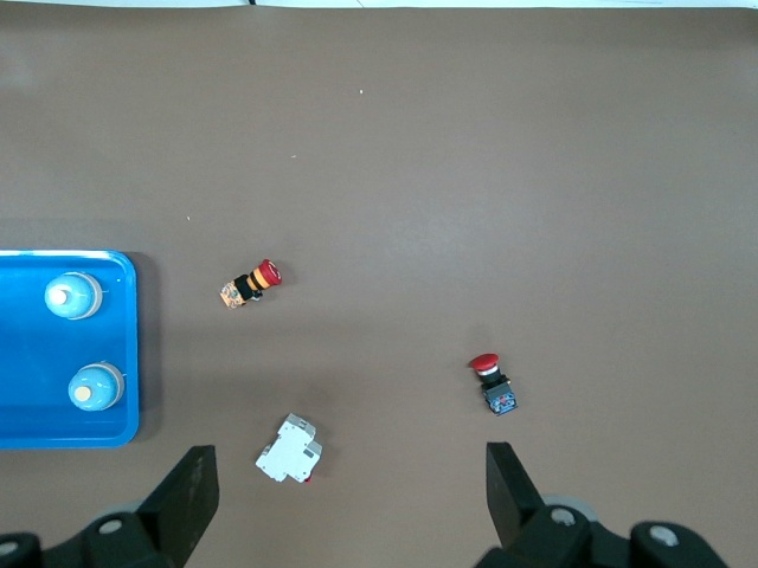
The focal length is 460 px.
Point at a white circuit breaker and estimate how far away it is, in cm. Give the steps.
Location: (293, 454)
Endpoints: (276, 479), (312, 425)
Apparent size = √((312 − 276)² + (479 − 425)²) = 65 px
True size ≈ 8.3 cm
Depth = focal length × true size ÷ apparent size = 460 × 8.3 ÷ 65 = 58.7 cm
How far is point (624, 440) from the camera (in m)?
0.651
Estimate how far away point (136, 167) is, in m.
0.623
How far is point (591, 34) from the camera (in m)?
0.626
